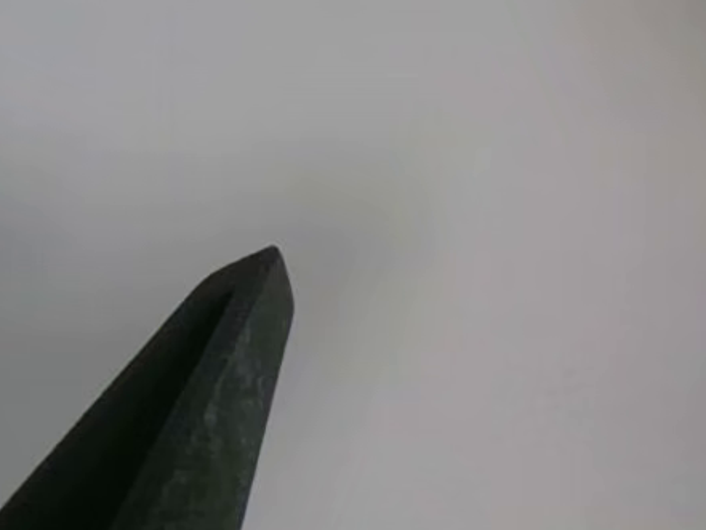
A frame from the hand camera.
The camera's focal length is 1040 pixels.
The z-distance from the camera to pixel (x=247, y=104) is 28.2 cm.
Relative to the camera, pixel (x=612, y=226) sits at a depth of 27.2 cm.
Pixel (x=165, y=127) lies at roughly 28.1 cm from the camera.
